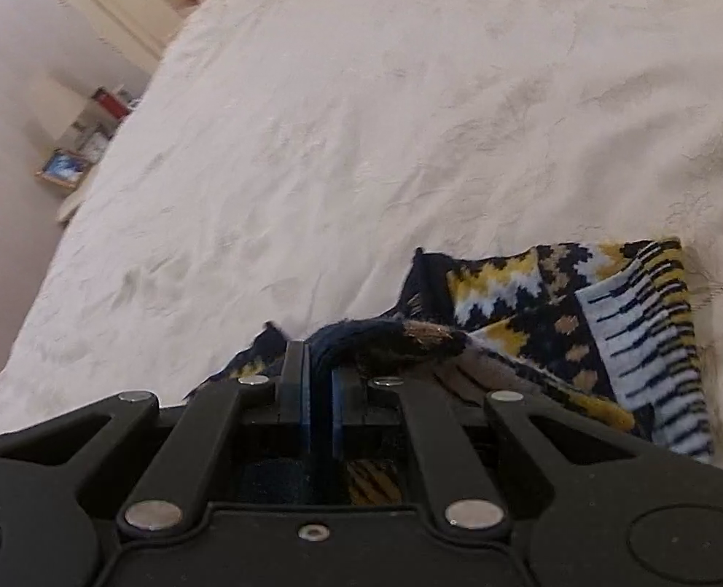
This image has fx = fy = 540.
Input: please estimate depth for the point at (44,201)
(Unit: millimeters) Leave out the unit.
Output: 1693
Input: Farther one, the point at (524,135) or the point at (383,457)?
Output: point at (524,135)
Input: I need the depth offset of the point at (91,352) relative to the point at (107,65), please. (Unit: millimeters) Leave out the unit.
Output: -993
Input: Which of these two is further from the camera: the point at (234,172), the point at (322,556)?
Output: point at (234,172)
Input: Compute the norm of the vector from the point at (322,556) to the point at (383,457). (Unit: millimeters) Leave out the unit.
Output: 45
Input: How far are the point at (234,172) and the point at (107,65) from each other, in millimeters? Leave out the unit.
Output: 1396
